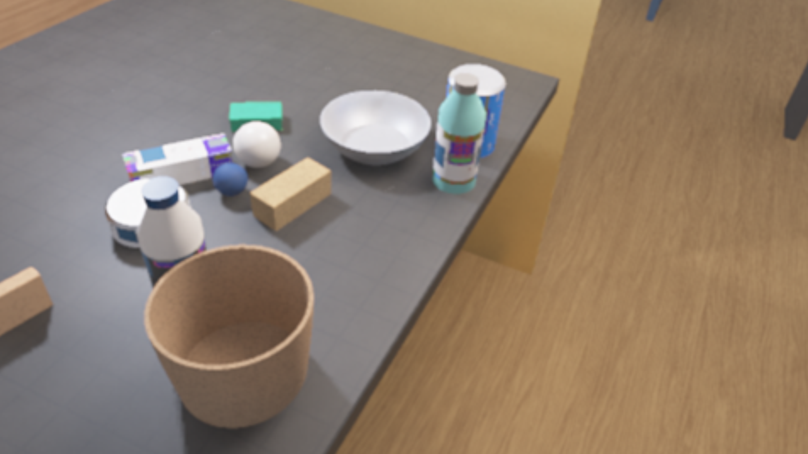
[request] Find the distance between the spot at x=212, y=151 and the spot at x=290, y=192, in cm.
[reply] 13
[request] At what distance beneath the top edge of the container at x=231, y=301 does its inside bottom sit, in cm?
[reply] 9
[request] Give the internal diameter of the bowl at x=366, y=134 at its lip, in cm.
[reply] 14
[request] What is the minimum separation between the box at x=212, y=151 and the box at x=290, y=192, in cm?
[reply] 8
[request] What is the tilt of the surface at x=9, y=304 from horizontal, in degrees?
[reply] 89
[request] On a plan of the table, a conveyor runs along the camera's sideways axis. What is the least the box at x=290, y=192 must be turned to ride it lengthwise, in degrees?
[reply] 51
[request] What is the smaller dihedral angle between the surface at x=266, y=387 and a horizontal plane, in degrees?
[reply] 84
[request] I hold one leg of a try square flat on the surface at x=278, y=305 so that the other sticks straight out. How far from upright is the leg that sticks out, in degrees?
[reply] 83
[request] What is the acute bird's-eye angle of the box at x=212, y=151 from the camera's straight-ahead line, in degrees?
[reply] 62
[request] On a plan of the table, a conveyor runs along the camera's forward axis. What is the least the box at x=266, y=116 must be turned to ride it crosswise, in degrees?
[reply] 8
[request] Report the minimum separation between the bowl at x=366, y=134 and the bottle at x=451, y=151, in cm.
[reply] 2
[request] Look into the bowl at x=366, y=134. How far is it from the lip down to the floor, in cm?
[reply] 4
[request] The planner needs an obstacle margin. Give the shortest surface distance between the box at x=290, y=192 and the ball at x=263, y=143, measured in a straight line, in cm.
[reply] 4
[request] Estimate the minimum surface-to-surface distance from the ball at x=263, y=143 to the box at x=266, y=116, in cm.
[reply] 4
